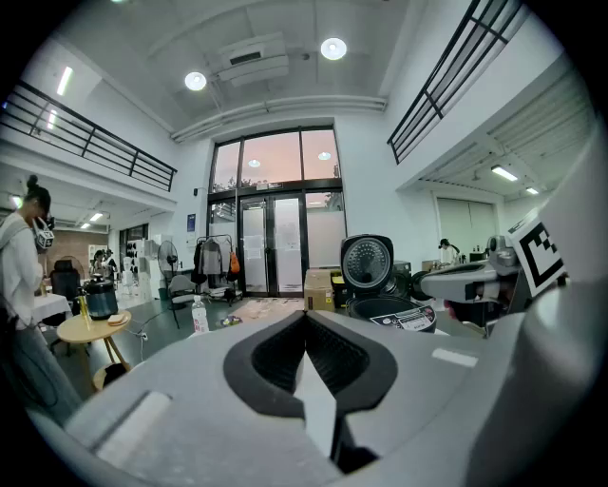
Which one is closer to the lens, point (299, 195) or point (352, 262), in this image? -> Point (352, 262).
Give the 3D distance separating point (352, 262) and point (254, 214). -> 3.13 m.
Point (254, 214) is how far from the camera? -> 3.32 m.
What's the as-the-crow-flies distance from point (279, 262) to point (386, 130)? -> 4.35 m.
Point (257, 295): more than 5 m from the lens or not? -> No.
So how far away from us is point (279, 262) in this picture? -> 3.23 m.
